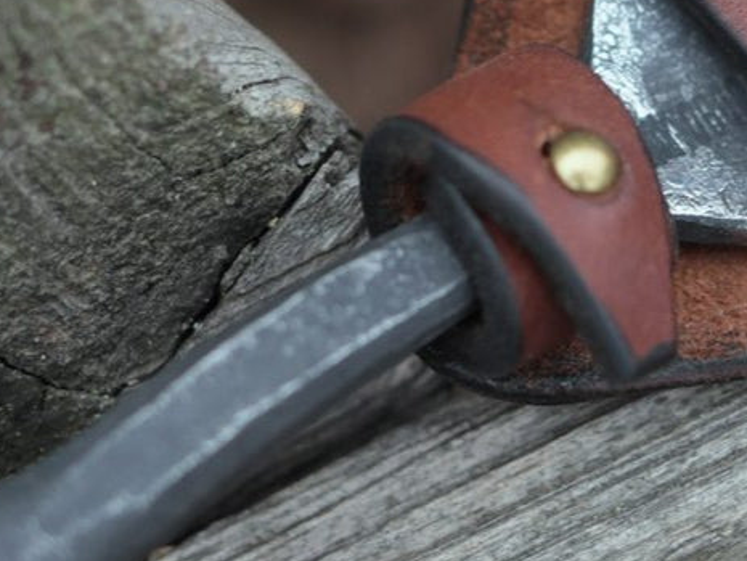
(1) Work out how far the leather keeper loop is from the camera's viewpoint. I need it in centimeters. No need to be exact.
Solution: 31
